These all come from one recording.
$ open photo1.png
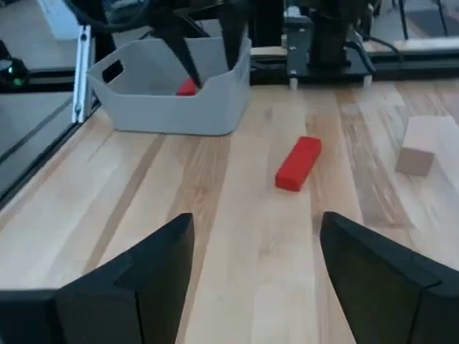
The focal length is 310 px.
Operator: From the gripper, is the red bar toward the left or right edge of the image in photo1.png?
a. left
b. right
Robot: b.
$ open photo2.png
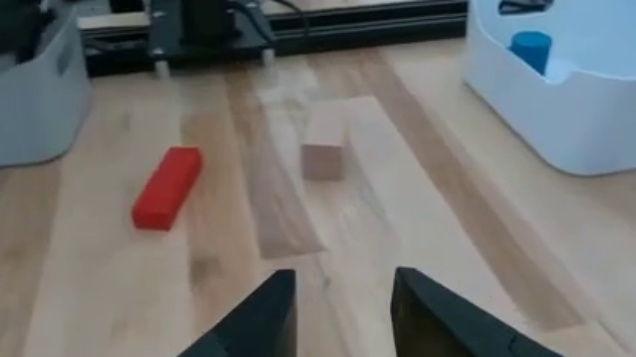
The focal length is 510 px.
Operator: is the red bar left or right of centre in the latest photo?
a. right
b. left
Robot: b.
